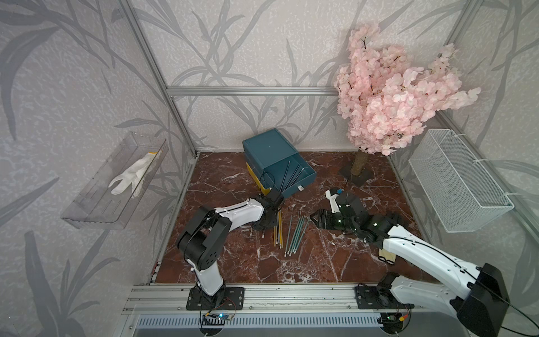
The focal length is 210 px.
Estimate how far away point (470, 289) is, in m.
0.406
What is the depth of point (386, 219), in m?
0.569
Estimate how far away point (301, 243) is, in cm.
88.5
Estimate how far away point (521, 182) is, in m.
0.595
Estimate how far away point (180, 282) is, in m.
0.790
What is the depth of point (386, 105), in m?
0.629
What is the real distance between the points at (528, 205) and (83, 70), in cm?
130.9
